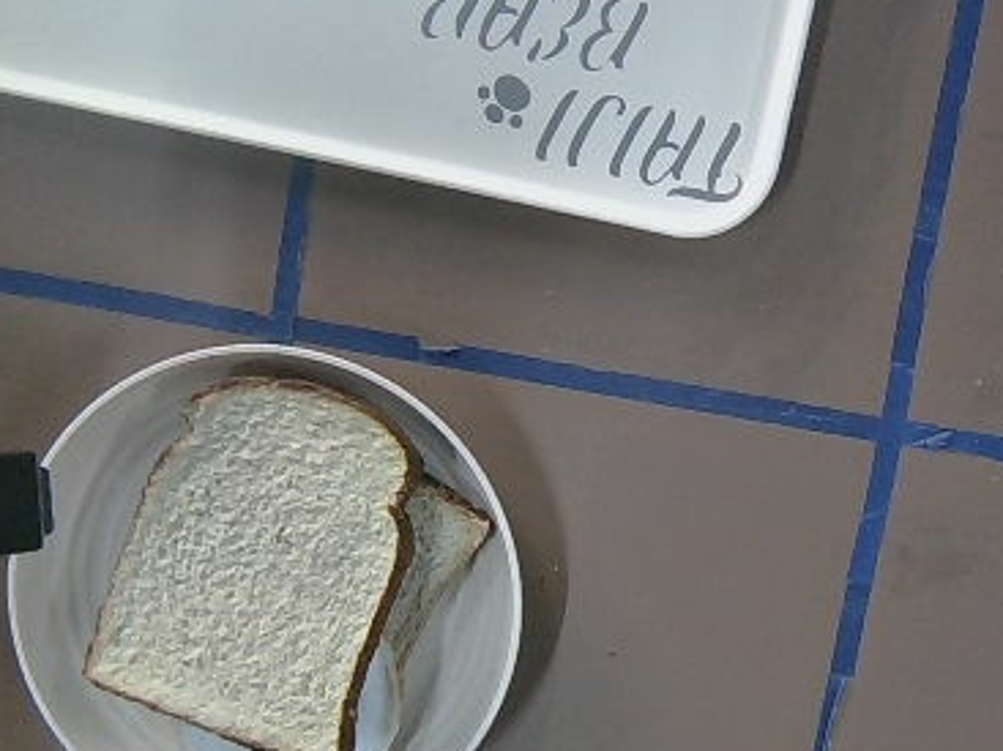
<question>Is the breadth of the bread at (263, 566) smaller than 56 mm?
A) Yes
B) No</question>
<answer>B</answer>
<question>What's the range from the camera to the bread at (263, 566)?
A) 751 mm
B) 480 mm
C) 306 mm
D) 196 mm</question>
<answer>B</answer>
